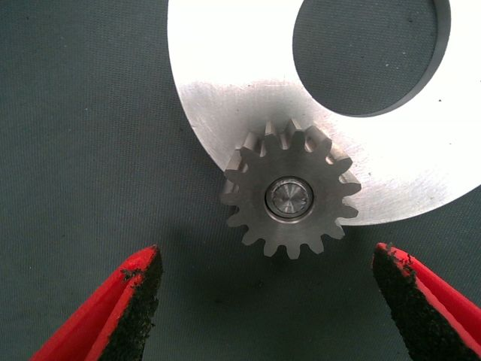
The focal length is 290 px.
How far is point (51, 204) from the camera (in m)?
0.13
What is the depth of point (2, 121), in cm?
11.9
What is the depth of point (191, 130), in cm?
11.3
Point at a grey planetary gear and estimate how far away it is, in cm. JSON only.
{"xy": [289, 182], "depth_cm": 8.5}
